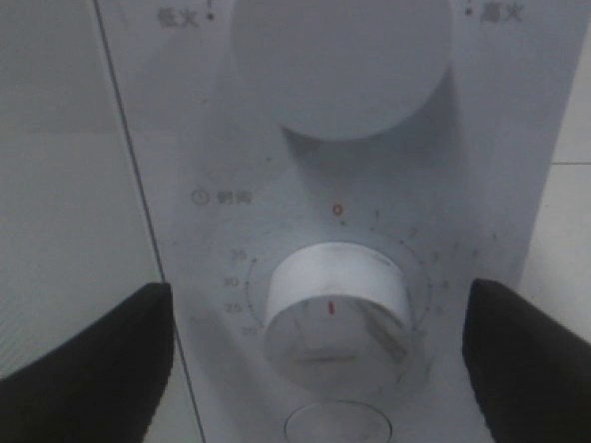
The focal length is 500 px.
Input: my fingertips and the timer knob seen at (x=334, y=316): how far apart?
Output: 6 millimeters
